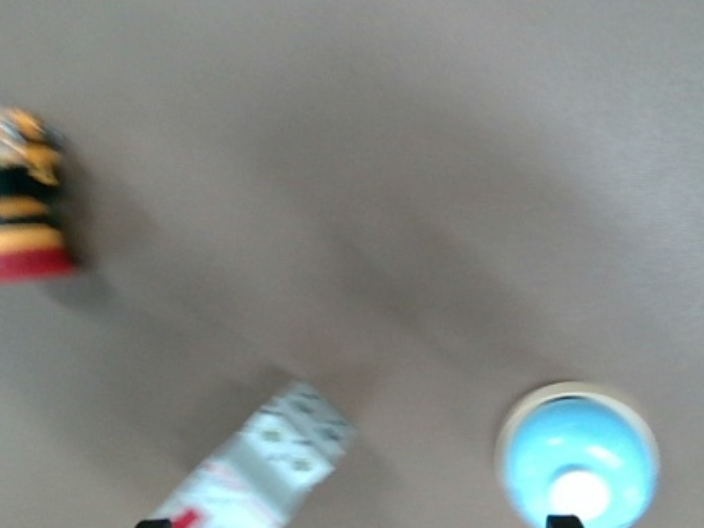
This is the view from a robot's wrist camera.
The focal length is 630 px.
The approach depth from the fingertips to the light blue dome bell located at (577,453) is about 7.8 centimetres.
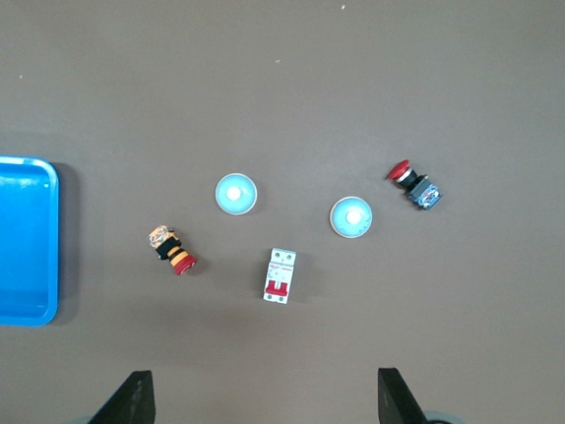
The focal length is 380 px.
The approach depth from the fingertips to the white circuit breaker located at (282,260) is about 39.8 centimetres.
